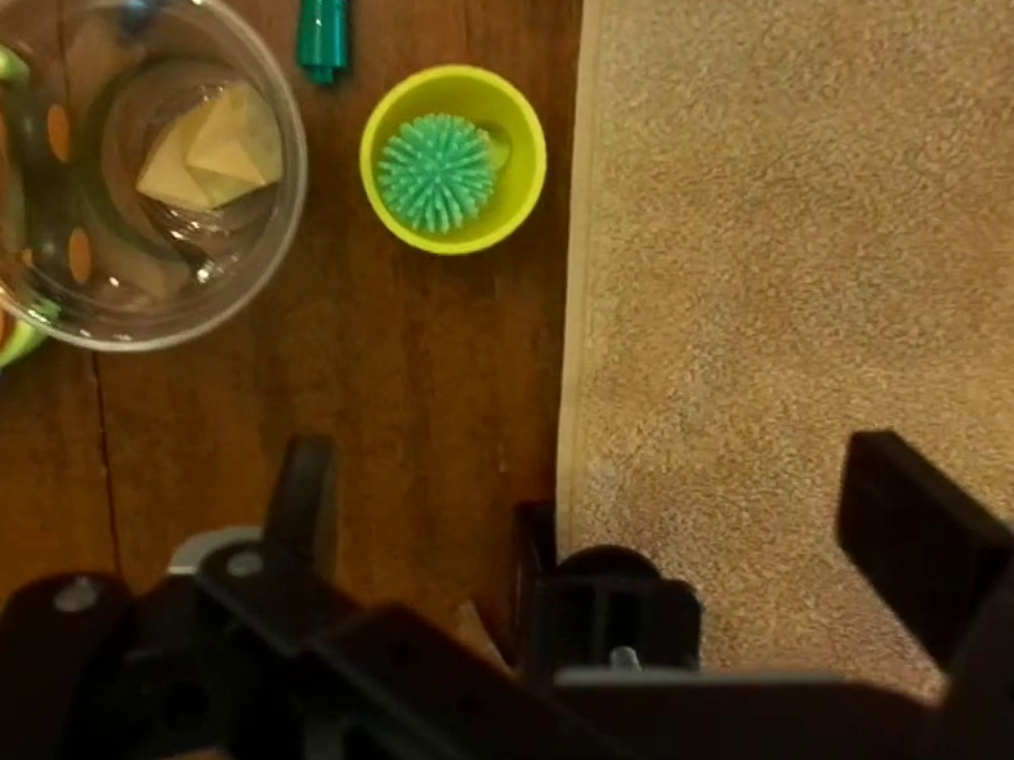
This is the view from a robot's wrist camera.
Quick check: width of the spiky green ball? -> roughly 3.6 centimeters
how wide would u say the yellow cup is -> roughly 5.9 centimeters
How far away from the viewer does the yellow cup sit? -> roughly 30.0 centimeters
Next, the distance between the spiky green ball located at (436, 177) and the brown towel located at (905, 196). -> roughly 16.2 centimeters
